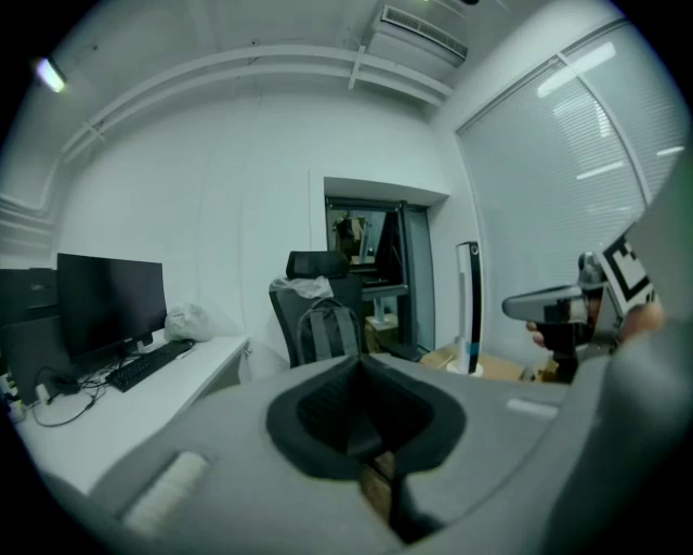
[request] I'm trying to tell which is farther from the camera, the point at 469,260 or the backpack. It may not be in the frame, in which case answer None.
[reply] point at 469,260
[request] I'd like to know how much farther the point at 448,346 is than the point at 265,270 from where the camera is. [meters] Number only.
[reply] 0.332
